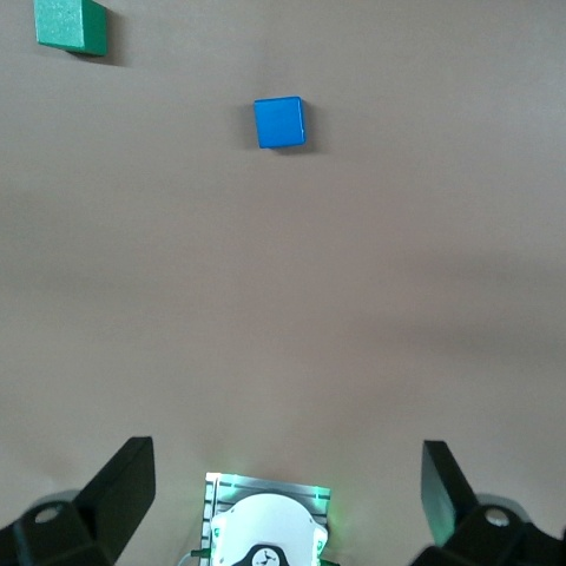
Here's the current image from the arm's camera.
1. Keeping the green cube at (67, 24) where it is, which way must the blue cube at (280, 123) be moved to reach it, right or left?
left
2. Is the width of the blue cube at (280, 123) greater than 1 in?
yes
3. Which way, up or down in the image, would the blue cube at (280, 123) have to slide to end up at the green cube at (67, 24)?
up
